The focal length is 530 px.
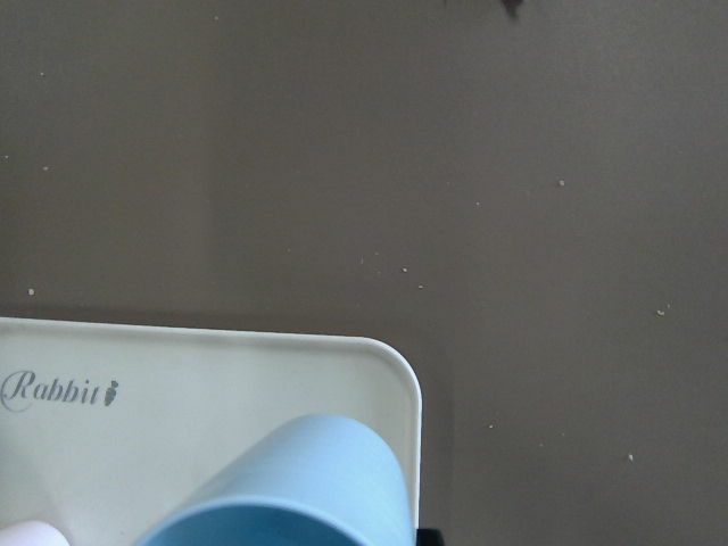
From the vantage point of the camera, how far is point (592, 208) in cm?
27.8

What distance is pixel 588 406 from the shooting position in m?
0.279

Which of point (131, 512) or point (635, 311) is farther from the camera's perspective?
point (131, 512)

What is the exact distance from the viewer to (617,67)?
0.275 m

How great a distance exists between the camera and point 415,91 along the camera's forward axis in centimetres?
29.5

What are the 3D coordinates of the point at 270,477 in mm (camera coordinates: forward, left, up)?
(173, 31, -68)

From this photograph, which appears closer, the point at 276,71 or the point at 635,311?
the point at 635,311

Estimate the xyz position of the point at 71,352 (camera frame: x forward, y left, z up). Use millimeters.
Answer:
(335, 188, -51)

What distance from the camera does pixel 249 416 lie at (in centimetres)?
31.2

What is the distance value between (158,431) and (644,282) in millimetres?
292

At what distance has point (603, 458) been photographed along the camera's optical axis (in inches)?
10.91

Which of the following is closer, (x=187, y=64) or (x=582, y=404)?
(x=582, y=404)

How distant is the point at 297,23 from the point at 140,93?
0.354ft

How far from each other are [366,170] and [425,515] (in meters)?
0.198

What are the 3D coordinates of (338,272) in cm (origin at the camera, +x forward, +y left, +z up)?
(30.4, 1.6, -0.1)

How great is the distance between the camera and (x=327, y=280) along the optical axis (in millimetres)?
305

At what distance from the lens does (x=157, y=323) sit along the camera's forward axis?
1.066 ft

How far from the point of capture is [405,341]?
11.68 inches

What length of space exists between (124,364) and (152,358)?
2.0 cm

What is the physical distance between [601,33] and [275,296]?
229 mm

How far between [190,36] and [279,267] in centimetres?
15.2
